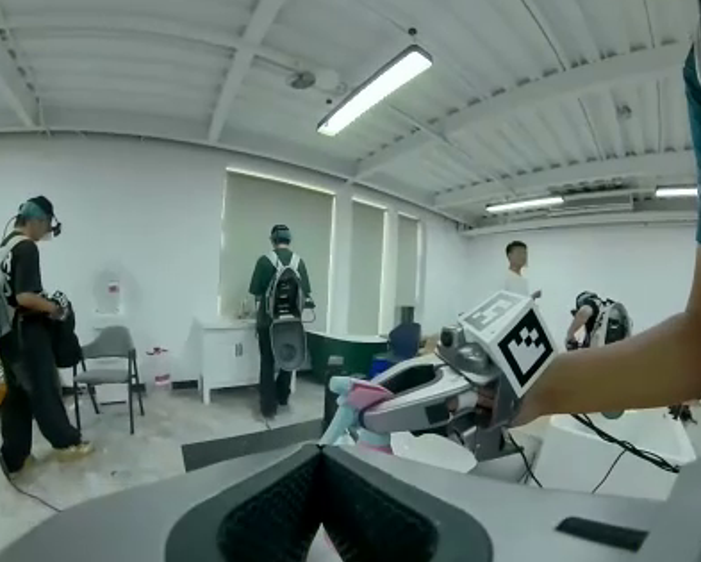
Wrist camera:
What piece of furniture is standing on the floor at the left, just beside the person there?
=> Chair
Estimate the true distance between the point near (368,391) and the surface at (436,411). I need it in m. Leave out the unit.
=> 0.06
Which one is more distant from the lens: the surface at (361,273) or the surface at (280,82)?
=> surface at (361,273)
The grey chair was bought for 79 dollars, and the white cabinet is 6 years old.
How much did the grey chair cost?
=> 79 dollars
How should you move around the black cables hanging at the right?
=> Slowly, without snagging or pulling them
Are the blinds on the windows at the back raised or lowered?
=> Lowered
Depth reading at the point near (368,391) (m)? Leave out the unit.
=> 0.23
